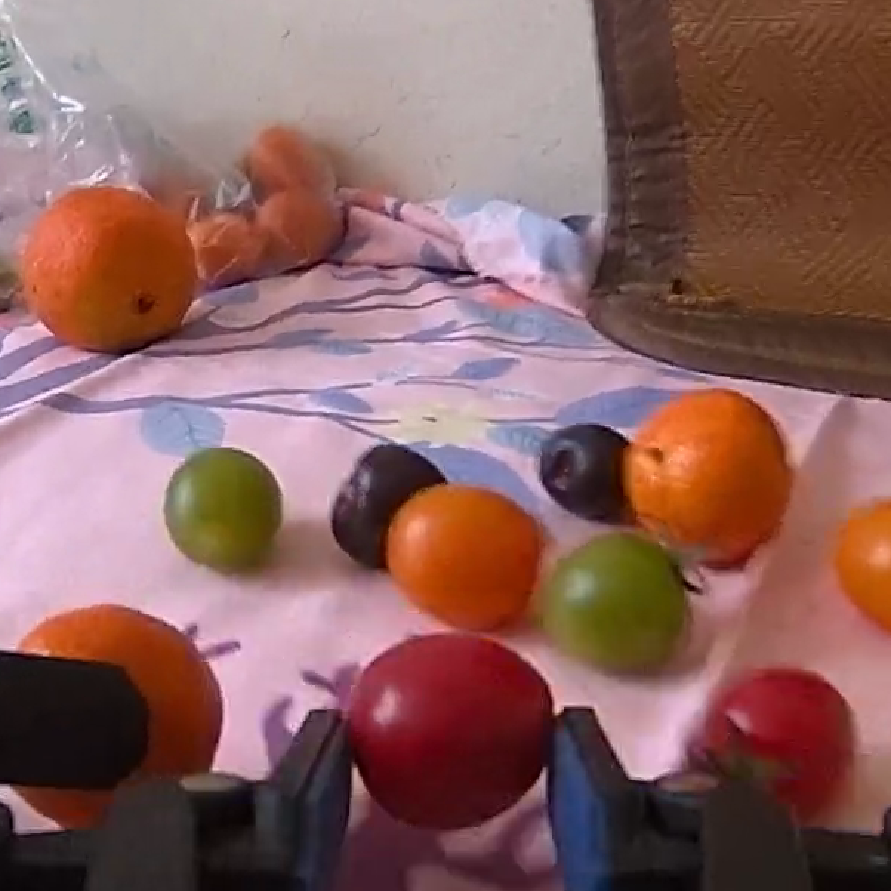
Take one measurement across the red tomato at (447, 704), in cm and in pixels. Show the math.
True size ~ 2.6 cm
Endpoints: (434, 635), (472, 825)
Apparent size = sqrt((472 - 434)**2 + (825 - 635)**2) = 194 px
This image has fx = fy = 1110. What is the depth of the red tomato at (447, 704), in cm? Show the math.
Distance from the camera = focal length * true size / apparent size = 1110 * 2.6 / 194 = 14.9 cm
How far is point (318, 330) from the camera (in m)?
0.422
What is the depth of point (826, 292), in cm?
41.7
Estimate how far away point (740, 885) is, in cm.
7.9
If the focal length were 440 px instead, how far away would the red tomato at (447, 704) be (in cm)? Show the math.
Distance from the camera = focal length * true size / apparent size = 440 * 2.6 / 194 = 5.9 cm
